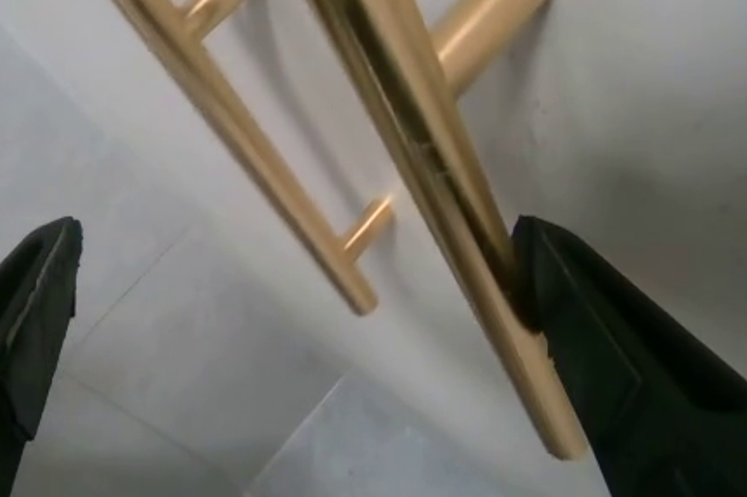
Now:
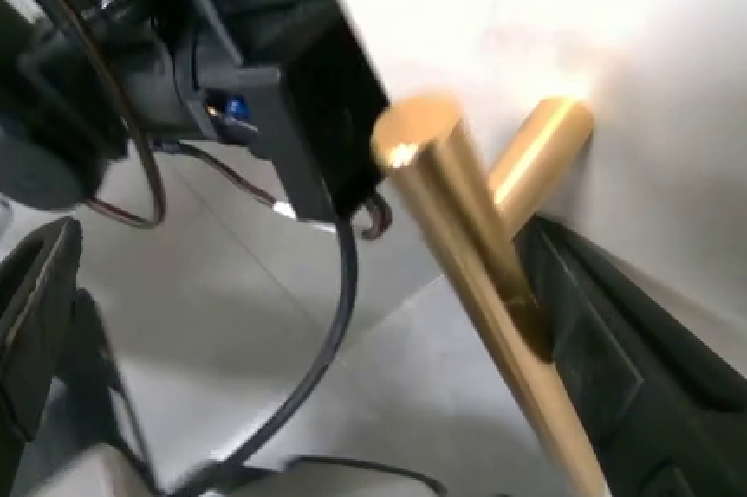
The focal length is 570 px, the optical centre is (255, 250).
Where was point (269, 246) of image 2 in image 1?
[142, 398]
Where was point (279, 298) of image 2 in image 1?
[166, 447]
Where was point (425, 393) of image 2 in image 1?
out of view
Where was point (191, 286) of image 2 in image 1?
[63, 457]
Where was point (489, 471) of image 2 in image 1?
out of view
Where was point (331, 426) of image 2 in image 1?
out of view
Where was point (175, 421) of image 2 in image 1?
out of view
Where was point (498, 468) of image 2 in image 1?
out of view
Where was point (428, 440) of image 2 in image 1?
out of view
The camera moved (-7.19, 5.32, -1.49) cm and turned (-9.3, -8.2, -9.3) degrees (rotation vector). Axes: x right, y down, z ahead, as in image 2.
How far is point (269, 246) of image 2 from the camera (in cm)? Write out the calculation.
In image 1: (142, 398)
Lens distortion: small
Corrected for the turn = (142, 398) rotated by (9.3, 8.2, 9.3) degrees = (213, 288)
Parallax in x = 213 - 269 = -56 px
Pixels from centre = 213 - 255 = -42 px
Depth = (focal length * move right - pixels from centre * move ahead) / parallax = (570 * (-7.19) - (-42) * (-1.49)) / (-56) = (-4098.3 - 62.58) / (-56) = -4160.88 / (-56) = 74.3 cm
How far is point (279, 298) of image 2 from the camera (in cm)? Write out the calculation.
In image 1: (166, 447)
Lens distortion: small
Corrected for the turn = (166, 447) rotated by (9.3, 8.2, 9.3) degrees = (228, 337)
Parallax in x = 228 - 279 = -51 px
Pixels from centre = 228 - 255 = -27 px
Depth = (focal length * move right - pixels from centre * move ahead) / parallax = (570 * (-7.19) - (-27) * (-1.49)) / (-51) = (-4098.3 - 40.23) / (-51) = -4138.53 / (-51) = 81.1 cm
